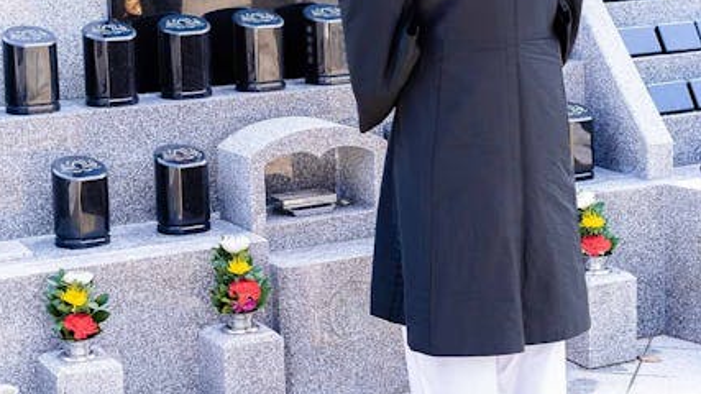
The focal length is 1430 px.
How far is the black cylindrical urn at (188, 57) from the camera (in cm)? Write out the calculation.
Edge pixels: (183, 14), (185, 98)
Physical size ≈ 35.2 cm
Size in the image = √((185 - 183)² + (98 - 14)²) = 84 px
Distance from the camera = focal length · physical size / size in the image = 1430 · 35.2 / 84 = 599.2 cm
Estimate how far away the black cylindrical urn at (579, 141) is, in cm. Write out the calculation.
Edge pixels: (578, 103), (585, 180)
Physical size ≈ 34.4 cm
Size in the image = √((585 - 578)² + (180 - 103)²) = 77 px
Distance from the camera = focal length · physical size / size in the image = 1430 · 34.4 / 77 = 638.9 cm
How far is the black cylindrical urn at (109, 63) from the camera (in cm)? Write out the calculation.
Edge pixels: (109, 20), (111, 106)
Physical size ≈ 34.9 cm
Size in the image = √((111 - 109)² + (106 - 20)²) = 86 px
Distance from the camera = focal length · physical size / size in the image = 1430 · 34.9 / 86 = 580.3 cm
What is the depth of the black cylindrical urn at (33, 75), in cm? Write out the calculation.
Edge pixels: (28, 25), (32, 114)
Physical size ≈ 35.1 cm
Size in the image = √((32 - 28)² + (114 - 25)²) = 89 px
Distance from the camera = focal length · physical size / size in the image = 1430 · 35.1 / 89 = 564.0 cm
